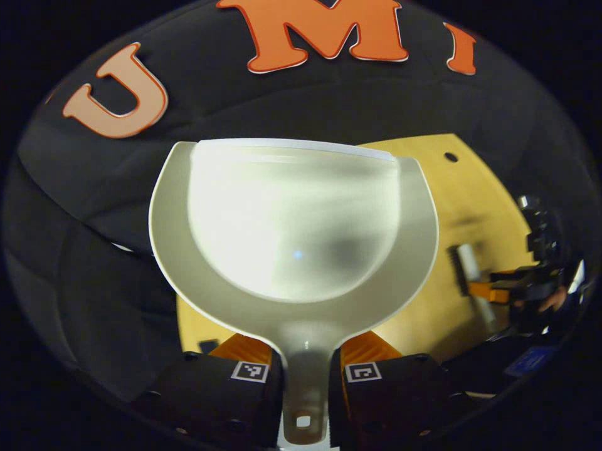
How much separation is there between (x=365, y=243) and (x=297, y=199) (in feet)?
0.211

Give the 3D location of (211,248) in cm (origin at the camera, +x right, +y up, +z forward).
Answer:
(-6.5, -1.9, 13.3)

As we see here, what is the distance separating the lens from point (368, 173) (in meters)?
0.151

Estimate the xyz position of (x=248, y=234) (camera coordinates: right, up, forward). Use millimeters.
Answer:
(-38, -7, 141)

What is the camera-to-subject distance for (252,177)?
14.4cm

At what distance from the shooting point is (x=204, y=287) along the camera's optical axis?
0.108 meters

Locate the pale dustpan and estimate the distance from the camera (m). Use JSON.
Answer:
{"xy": [296, 225], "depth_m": 0.146}

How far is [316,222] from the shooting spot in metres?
0.147

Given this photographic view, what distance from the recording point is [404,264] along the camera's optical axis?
4.90 inches

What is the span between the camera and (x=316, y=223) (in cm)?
14.7

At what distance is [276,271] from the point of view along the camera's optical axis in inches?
5.42

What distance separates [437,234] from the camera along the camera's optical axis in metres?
0.113

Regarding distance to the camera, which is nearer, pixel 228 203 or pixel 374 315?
pixel 374 315

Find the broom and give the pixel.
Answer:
[468, 263]

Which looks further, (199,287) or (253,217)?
(253,217)

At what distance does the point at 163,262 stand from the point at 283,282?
0.265 ft

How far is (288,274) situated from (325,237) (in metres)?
0.040
